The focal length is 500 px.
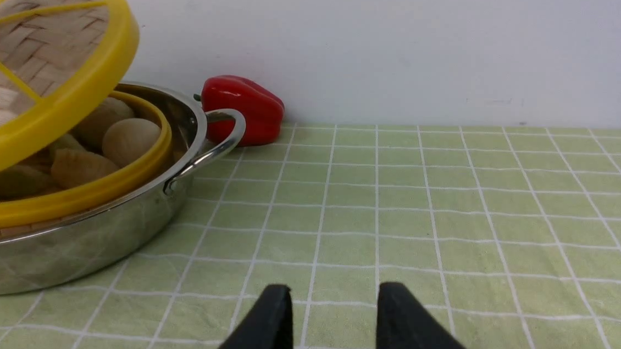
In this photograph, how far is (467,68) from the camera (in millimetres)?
484

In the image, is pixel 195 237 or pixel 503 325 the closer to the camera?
pixel 503 325

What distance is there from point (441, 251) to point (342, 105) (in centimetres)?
23.0

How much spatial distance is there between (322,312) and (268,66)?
0.292 meters

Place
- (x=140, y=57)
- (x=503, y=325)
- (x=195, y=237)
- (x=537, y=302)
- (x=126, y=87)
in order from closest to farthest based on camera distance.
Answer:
(x=537, y=302) → (x=503, y=325) → (x=195, y=237) → (x=126, y=87) → (x=140, y=57)

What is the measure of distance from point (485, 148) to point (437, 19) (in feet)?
0.415

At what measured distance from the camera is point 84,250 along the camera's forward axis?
0.294 m

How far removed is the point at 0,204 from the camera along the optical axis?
0.881 ft

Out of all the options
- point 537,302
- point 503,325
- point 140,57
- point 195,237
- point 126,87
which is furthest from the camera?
point 140,57

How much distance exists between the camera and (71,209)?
0.931ft

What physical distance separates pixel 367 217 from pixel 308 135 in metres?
0.152

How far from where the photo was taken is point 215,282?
318 mm

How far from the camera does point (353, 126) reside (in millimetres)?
516

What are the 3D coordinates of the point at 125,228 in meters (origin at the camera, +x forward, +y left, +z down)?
(0.305, 0.113, 0.033)

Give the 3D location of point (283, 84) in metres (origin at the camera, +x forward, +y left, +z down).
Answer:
(0.516, 0.028, -0.093)

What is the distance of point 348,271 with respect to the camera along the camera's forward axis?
32.3 cm

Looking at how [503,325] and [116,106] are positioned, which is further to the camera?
[116,106]

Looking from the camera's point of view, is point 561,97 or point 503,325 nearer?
point 503,325

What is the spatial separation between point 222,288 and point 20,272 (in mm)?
115

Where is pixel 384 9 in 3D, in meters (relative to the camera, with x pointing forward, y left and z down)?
(0.461, -0.068, -0.152)

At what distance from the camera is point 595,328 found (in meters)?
0.092

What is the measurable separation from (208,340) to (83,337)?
0.072 metres

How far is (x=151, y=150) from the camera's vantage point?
33.1cm
